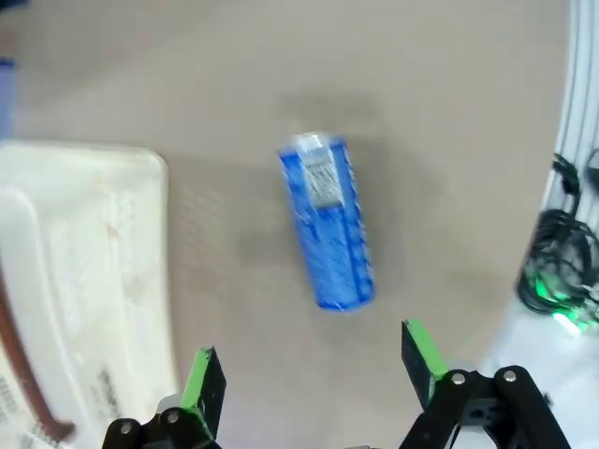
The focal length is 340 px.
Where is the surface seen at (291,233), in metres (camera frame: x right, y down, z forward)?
(-0.002, 0.001, 0.286)

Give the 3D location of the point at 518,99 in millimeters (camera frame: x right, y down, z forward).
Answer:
(201, -118, 240)

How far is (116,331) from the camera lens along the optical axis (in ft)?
0.795

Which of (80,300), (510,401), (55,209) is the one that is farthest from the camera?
(80,300)

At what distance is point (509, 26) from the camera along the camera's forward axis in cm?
22.0

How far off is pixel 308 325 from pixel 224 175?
158 millimetres

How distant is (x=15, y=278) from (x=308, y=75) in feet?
0.793

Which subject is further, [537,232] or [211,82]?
[537,232]

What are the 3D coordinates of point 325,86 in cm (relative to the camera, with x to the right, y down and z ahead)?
(2.5, -11.4, 24.9)

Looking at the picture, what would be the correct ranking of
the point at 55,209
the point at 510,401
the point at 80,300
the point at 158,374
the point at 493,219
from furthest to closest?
the point at 158,374 > the point at 493,219 > the point at 80,300 > the point at 55,209 > the point at 510,401

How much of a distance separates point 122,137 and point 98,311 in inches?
5.97

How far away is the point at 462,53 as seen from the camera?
23.3cm

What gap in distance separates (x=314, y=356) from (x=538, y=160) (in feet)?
0.954

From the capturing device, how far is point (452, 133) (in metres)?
0.254

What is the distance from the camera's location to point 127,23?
23.5 centimetres

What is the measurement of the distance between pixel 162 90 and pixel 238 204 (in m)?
0.119

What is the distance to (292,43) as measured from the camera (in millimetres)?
240

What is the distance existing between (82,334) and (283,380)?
0.212 meters

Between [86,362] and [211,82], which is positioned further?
[211,82]

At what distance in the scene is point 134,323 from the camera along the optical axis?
0.888ft

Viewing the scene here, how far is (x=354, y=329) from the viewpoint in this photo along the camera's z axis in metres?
0.312

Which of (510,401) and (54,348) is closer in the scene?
(510,401)

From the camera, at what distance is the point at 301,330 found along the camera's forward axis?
315 mm
